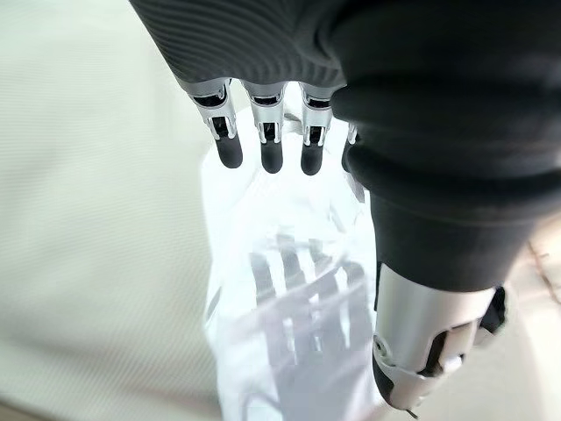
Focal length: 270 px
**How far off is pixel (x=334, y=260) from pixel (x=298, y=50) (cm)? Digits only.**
18.1

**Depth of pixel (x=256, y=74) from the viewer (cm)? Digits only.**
7.9

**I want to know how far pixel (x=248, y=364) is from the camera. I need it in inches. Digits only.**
7.2

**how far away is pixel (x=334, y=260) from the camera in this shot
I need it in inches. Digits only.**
8.9

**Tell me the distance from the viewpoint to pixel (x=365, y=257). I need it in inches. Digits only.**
9.4

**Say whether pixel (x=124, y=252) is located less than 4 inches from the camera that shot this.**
No

